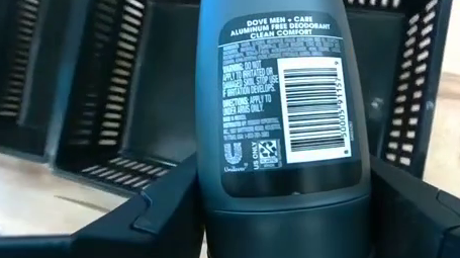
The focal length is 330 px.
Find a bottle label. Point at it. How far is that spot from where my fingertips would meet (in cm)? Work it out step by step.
Where the fingertips would meet: pixel (286, 170), depth ≈ 10.9 cm
Bottle label: pixel (288, 130), depth ≈ 7.4 cm
Forward = object depth − fingertip depth = 7.4 − 10.9 = -3.5 cm
Right of the fingertips ≈ -0.3 cm
Down from the fingertips ≈ -1.5 cm
Distance = √(forward² + right² + down²) = √((-3.5)² + (-0.3)² + (-1.5)²) = 3.8 cm
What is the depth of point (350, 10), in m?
0.222
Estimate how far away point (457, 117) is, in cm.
19.9
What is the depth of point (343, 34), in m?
0.085
